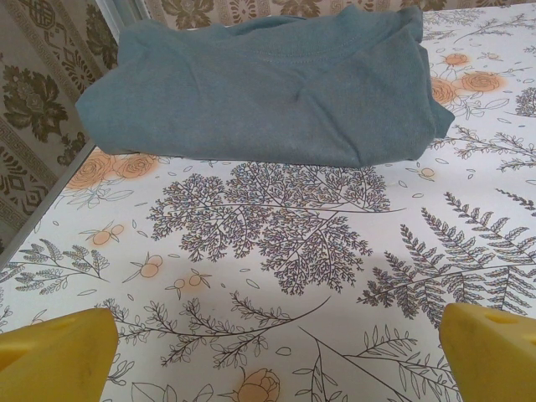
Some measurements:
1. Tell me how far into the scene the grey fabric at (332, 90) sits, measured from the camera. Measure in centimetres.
21.6
